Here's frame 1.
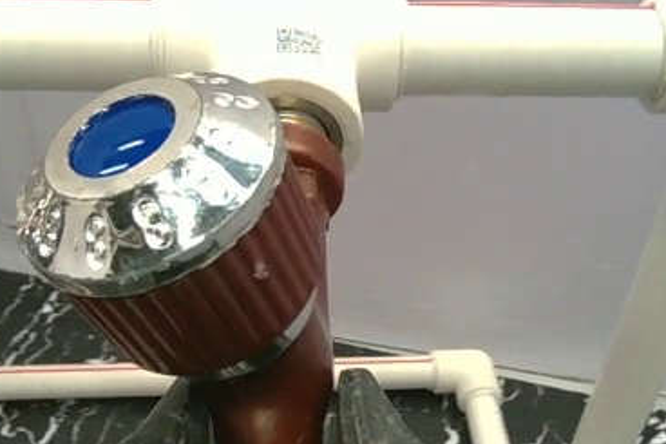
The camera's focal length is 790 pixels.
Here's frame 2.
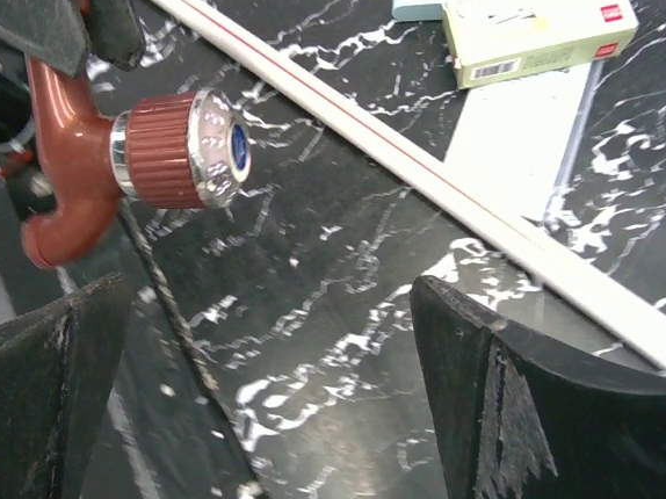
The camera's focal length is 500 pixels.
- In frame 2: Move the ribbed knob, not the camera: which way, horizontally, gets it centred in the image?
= right
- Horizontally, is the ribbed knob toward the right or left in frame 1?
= left
